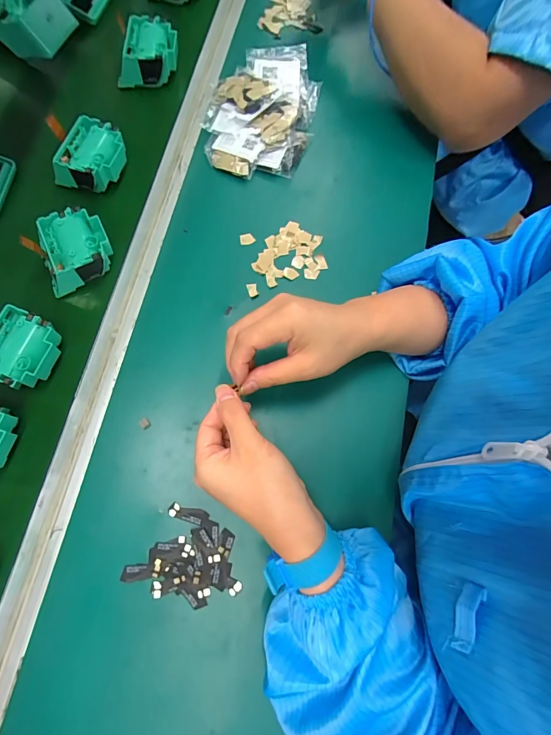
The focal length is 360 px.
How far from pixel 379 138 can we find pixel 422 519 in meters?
0.509

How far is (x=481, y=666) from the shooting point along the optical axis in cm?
20.4

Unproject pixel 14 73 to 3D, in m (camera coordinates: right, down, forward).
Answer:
(-0.368, -0.406, 0.487)

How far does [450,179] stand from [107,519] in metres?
0.693

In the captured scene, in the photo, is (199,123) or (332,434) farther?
(199,123)

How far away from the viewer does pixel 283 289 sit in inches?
16.61

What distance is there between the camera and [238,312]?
0.405 meters

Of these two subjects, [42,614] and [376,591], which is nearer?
[376,591]

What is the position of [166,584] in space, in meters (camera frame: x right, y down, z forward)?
(-0.100, 0.198, 0.305)

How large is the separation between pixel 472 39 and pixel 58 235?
490 millimetres

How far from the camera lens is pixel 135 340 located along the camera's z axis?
0.382 m

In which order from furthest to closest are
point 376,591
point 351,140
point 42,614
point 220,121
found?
point 351,140
point 220,121
point 42,614
point 376,591

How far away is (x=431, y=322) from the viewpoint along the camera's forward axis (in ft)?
1.199

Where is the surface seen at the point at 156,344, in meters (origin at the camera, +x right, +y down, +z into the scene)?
(-0.132, -0.023, 0.379)

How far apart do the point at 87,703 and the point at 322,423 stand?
33.0 cm

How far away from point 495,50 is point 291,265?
286 millimetres

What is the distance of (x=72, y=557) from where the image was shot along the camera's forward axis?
30.2 centimetres

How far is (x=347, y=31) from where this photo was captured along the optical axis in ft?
1.942

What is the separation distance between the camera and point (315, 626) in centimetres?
24.8

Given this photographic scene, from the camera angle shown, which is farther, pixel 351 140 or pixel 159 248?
pixel 351 140

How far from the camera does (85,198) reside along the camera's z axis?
1.431 feet

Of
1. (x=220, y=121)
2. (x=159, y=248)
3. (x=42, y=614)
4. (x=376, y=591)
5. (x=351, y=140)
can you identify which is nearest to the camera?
(x=376, y=591)

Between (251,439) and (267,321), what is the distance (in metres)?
0.093
